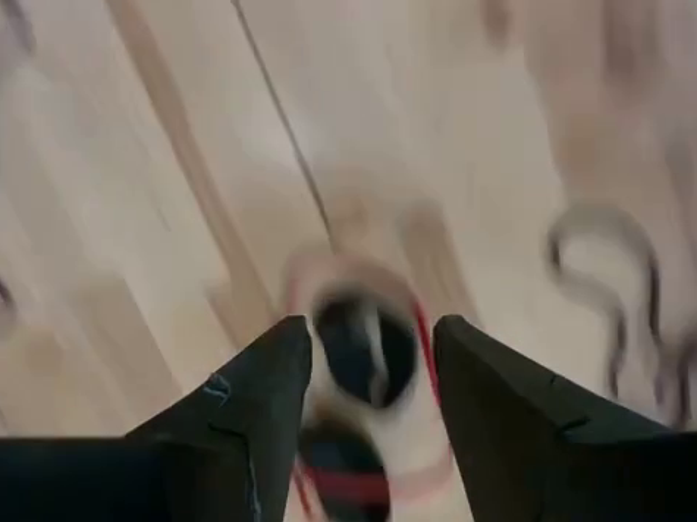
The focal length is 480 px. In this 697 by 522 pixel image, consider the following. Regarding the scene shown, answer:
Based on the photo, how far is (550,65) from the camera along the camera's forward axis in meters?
0.168

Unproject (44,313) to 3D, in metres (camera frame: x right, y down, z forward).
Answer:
(-0.132, 0.023, 0.203)

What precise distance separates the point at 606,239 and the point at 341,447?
0.135 metres

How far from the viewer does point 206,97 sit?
0.177m

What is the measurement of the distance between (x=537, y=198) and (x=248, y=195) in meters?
0.109

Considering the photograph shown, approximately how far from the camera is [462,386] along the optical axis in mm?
89

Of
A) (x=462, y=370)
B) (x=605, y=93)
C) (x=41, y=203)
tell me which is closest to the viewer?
(x=462, y=370)

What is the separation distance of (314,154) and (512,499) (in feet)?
0.448

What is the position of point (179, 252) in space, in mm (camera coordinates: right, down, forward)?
(-69, -3, 193)

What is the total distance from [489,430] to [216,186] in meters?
0.141

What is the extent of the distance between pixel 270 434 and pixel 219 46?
151 millimetres

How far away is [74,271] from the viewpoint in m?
0.197

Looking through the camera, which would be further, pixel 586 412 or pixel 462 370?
pixel 462 370

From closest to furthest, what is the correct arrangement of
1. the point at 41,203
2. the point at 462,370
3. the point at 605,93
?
the point at 462,370
the point at 605,93
the point at 41,203

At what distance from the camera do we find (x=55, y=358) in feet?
0.683

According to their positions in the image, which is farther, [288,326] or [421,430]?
[421,430]

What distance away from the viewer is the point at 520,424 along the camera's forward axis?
70 millimetres

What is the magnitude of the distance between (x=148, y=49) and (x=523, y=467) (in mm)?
180

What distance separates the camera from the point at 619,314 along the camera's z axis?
188mm

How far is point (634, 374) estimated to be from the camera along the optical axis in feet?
0.637

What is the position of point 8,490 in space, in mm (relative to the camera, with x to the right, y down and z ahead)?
(-24, 16, 33)

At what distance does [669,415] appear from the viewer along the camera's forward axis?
7.76 inches

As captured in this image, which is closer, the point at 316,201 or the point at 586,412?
the point at 586,412
